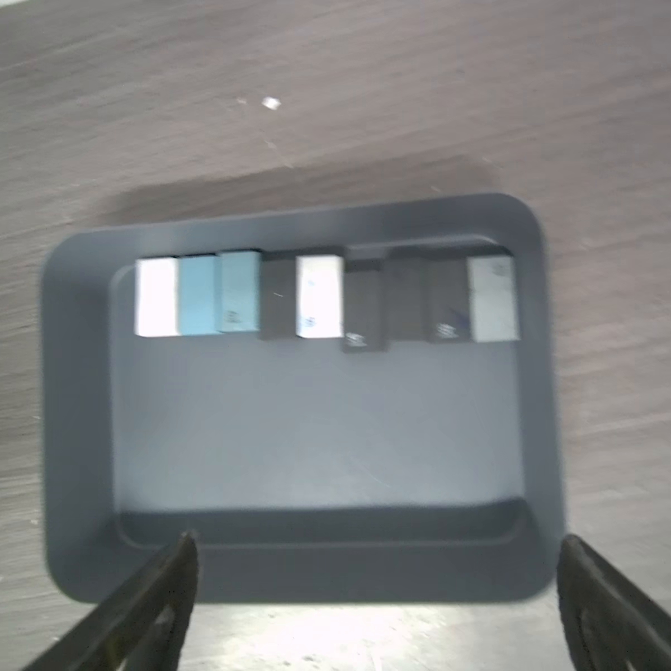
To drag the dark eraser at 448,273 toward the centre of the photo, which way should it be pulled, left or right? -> left
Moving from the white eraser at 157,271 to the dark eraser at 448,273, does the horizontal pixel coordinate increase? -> yes
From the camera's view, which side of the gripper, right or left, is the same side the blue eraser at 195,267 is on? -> left
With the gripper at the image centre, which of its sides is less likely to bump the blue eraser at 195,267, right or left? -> right
